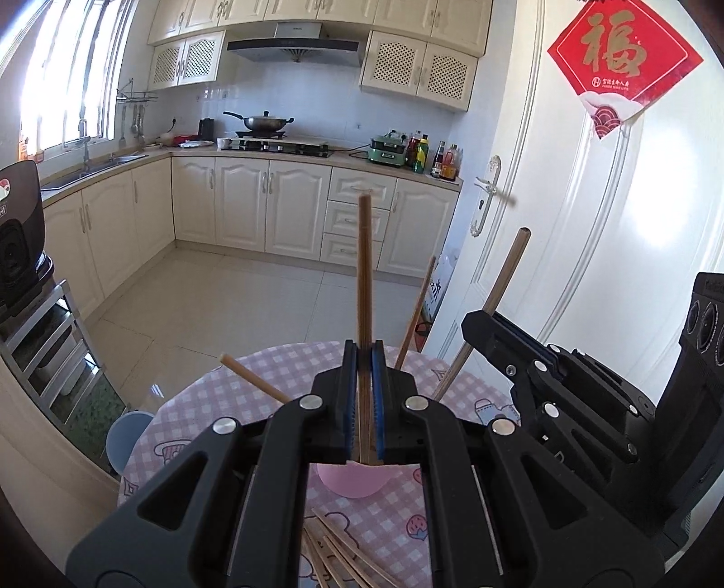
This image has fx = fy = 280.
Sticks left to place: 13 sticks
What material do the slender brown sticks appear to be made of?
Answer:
The slender brown sticks appear to be made of wood or bamboo.
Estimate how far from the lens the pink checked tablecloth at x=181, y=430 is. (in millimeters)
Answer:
The pink checked tablecloth at x=181, y=430 sits 238 millimetres from the camera.
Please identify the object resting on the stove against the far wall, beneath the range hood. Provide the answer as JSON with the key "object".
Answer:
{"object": "wok with a lid"}
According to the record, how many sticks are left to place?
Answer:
There are 13 sticks left to place.
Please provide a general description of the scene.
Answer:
The photograph shows a bright domestic room with pale cabinetry along the far walls and a window on the left. In the foreground, a black gripper extends over a covered table on which several slender items are placed. A white door stands open on the right.
